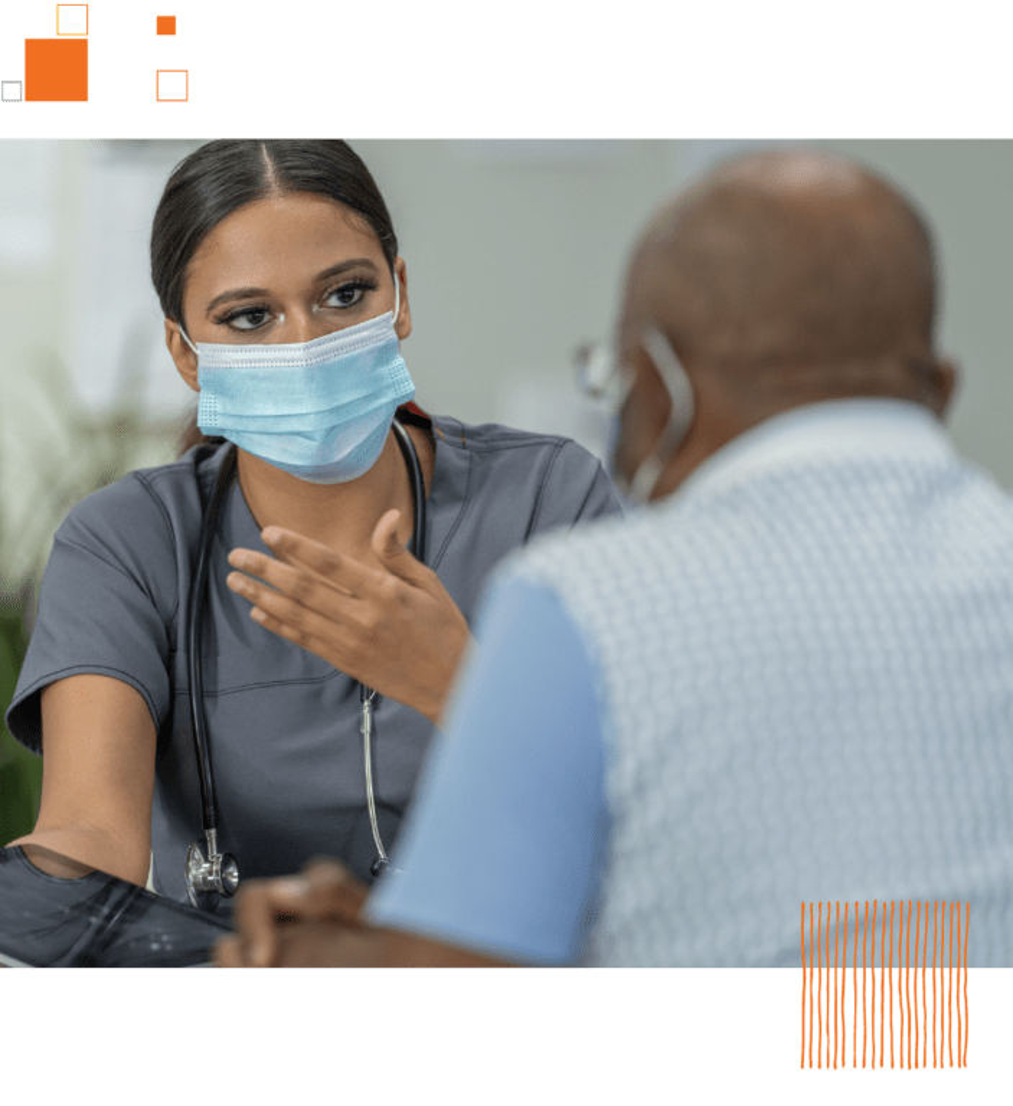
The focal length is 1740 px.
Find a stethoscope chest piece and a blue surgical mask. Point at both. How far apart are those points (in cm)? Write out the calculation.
Stethoscope chest piece: at (209, 876), depth ≈ 105.7 cm
Blue surgical mask: at (307, 399), depth ≈ 114.3 cm
Offset across the image ≈ 30.1 cm
Depth offset = 114.3 - 105.7 = 8.6 cm
Straight-line distance = sqrt(offset across the image^2 + depth offset^2) = sqrt(30.1^2 + 8.6^2) = 31.3 cm
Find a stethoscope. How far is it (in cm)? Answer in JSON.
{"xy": [225, 863], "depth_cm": 106.7}
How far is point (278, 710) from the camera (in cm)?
113.0
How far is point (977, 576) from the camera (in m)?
0.674
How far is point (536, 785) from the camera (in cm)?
63.8
